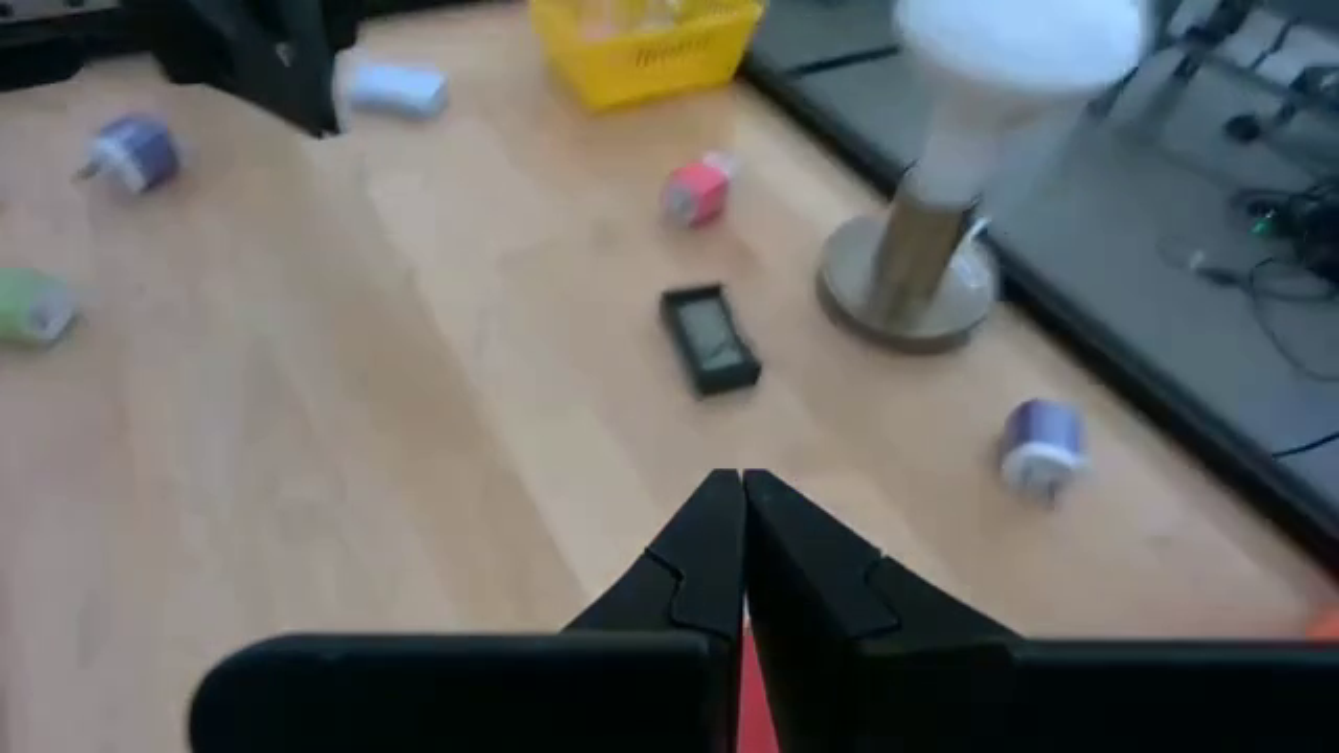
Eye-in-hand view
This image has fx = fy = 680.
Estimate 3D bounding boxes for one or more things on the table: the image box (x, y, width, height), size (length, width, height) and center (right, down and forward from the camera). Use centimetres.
black rectangular device: [661, 284, 101, 111], [6.2, 3.5, 1.6], [1.9, -1.8, 35.5] cm

